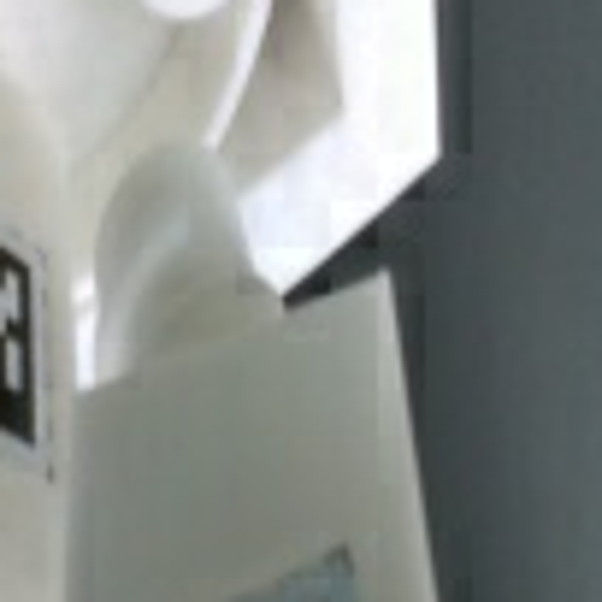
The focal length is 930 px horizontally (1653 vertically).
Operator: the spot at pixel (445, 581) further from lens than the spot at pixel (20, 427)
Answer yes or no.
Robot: yes
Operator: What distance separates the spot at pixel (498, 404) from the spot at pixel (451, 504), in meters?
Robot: 0.025
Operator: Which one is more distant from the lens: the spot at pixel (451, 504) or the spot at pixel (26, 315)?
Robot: spot at pixel (451, 504)
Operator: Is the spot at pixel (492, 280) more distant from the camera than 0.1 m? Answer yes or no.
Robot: yes
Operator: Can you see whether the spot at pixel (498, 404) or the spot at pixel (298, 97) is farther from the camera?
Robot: spot at pixel (498, 404)
